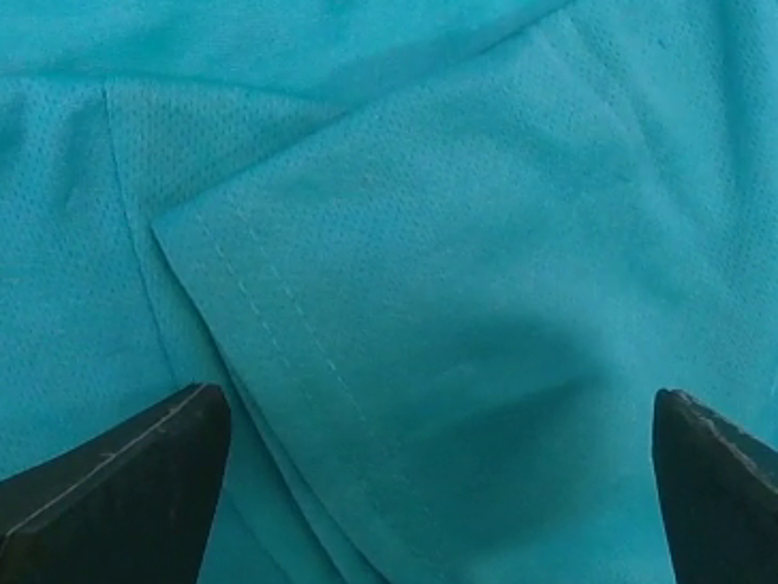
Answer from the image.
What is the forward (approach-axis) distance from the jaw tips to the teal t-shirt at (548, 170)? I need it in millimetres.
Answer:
43 millimetres
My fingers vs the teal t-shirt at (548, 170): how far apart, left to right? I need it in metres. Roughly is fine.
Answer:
0.02 metres to the right
